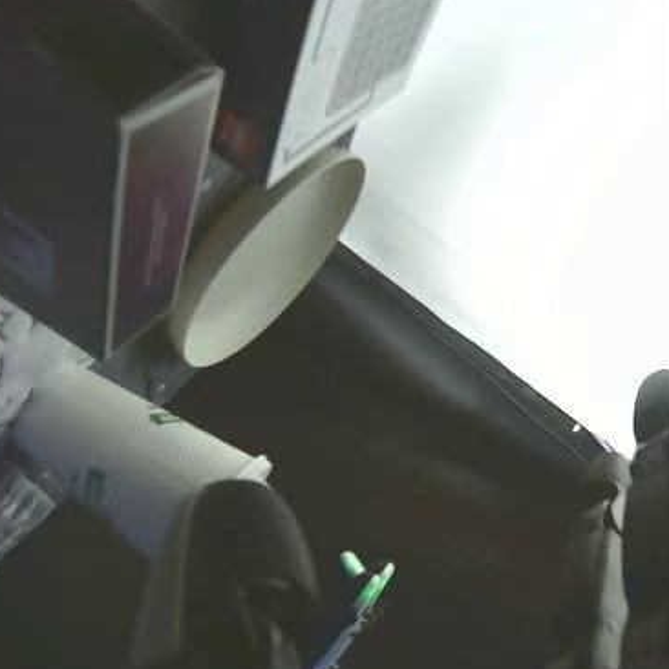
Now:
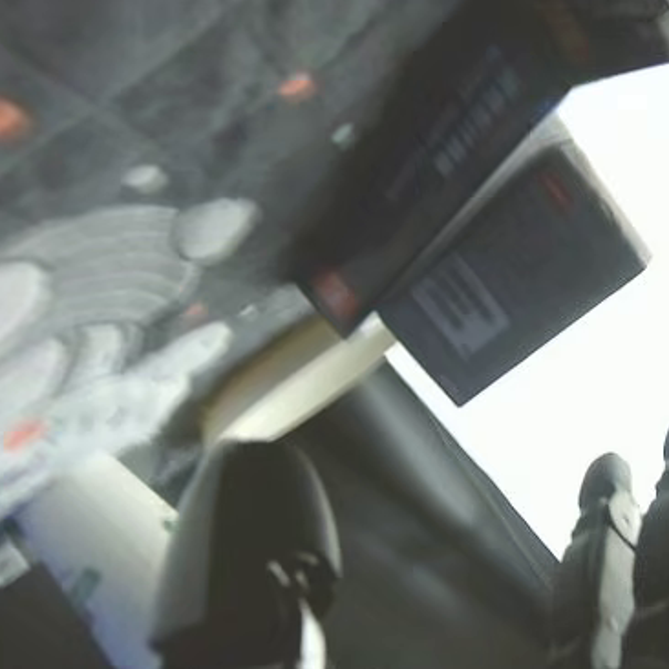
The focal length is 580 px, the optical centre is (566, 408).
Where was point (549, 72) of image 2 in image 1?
out of view
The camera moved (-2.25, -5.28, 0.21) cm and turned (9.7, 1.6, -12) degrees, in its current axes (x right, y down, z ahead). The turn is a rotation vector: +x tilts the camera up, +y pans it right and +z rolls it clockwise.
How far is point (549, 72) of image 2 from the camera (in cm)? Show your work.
Match in image 1: out of view, so can't triangulate
Estimated depth: about 16.3 cm
